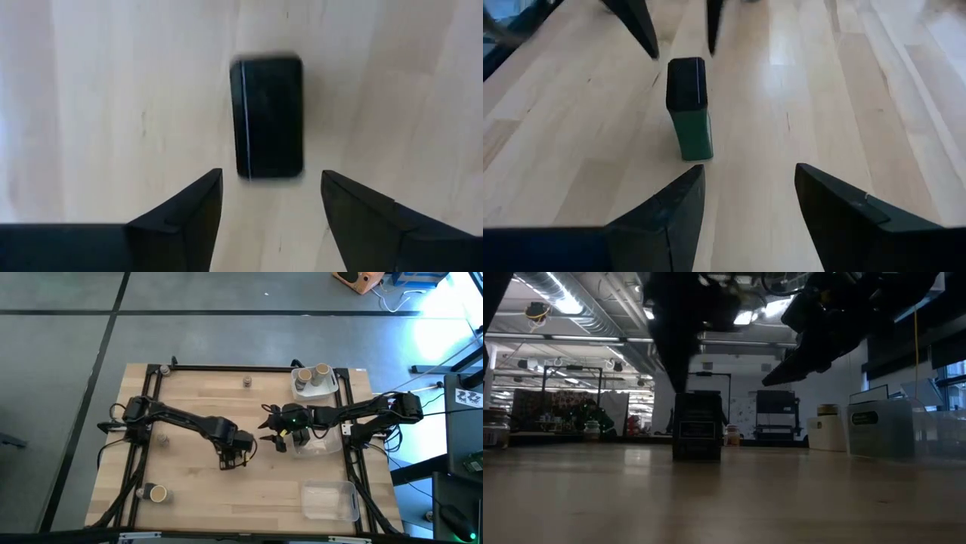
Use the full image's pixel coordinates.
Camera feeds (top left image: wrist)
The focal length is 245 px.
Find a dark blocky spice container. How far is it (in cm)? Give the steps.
Location: (266, 114)
Opposite edges: (265, 57), (273, 177)
Span in the image = sqrt((273 - 265)^2 + (177 - 57)^2) = 120 px
Physical span ≈ 5.3 cm
Distance from the camera = focal length * physical span / span in the image = 245 * 5.3 / 120 = 10.8 cm
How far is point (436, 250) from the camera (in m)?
0.05
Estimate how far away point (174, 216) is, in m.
0.06
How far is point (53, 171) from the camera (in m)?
0.21
